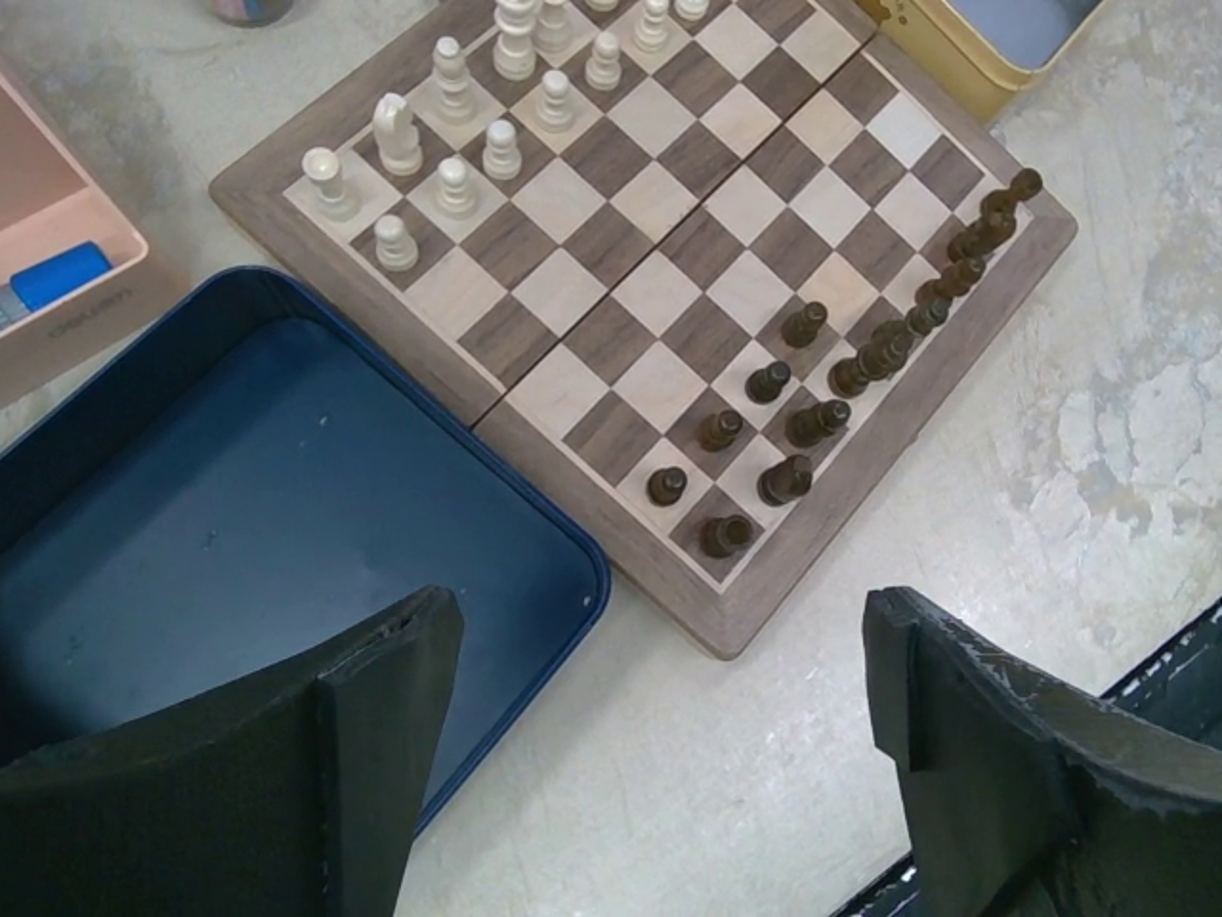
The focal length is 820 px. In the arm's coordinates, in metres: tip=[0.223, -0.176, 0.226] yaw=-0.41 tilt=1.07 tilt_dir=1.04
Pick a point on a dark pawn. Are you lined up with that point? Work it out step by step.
Dark pawn: at (789, 476)
Going straight down, the gripper lands at: (595, 631)
Error right in the image ≈ 0.075 m
Error up in the image ≈ 0.062 m
Image right, in the arm's axes = (cos(yaw), sin(yaw)) = (cos(-0.41), sin(-0.41)) = (0.917, -0.399)
Image up, in the arm's axes = (-sin(yaw), cos(yaw)) = (0.399, 0.917)
Move = error right * image right + error up * image up = 0.075 * (0.917, -0.399) + 0.062 * (0.399, 0.917) = (0.094, 0.027) m
Goal = tip + move = (0.223, -0.176) + (0.094, 0.027) = (0.317, -0.149) m
Distance to move = sqrt(0.094^2 + 0.027^2) = 0.098 m
Lined up (within 0.02 m)? 0.098 >= 0.02, so no
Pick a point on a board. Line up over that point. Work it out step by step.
Board: at (829, 220)
Going straight down, the gripper lands at: (595, 631)
Error right in the image ≈ 0.102 m
Error up in the image ≈ 0.191 m
Image right, in the arm's axes = (cos(yaw), sin(yaw)) = (cos(-0.41), sin(-0.41)) = (0.917, -0.399)
Image up, in the arm's axes = (-sin(yaw), cos(yaw)) = (0.399, 0.917)
Move = error right * image right + error up * image up = 0.102 * (0.917, -0.399) + 0.191 * (0.399, 0.917) = (0.170, 0.134) m
Goal = tip + move = (0.223, -0.176) + (0.170, 0.134) = (0.393, -0.042) m
Distance to move = sqrt(0.170^2 + 0.134^2) = 0.216 m
Lined up to begin with (within 0.02 m)? 0.216 >= 0.02, so no
